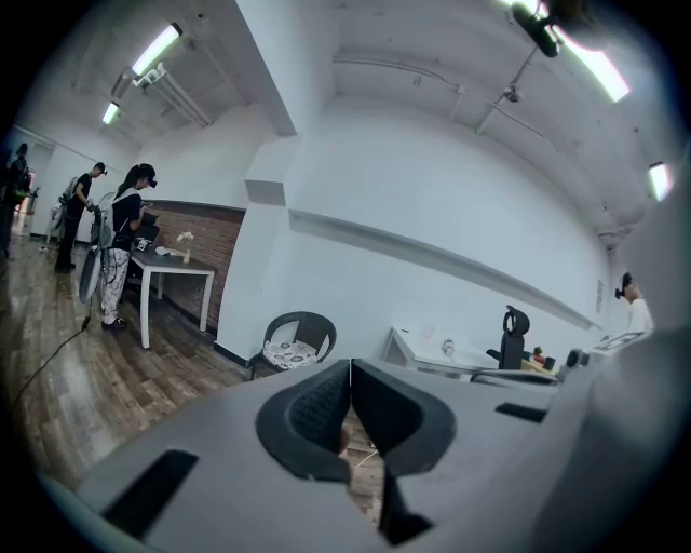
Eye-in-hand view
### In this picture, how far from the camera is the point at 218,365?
Approx. 1081 mm

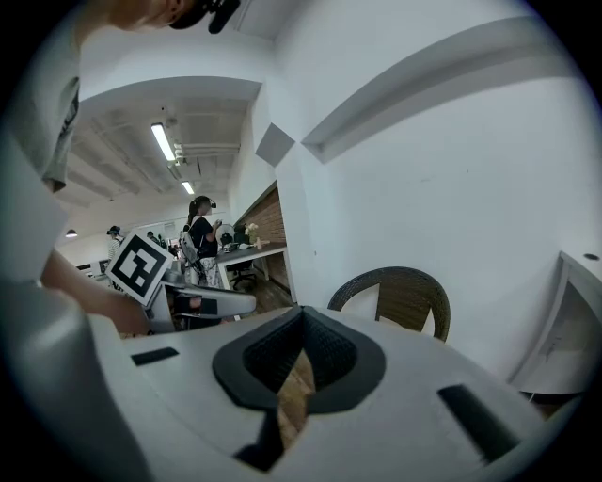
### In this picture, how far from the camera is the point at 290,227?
Approx. 1093 mm

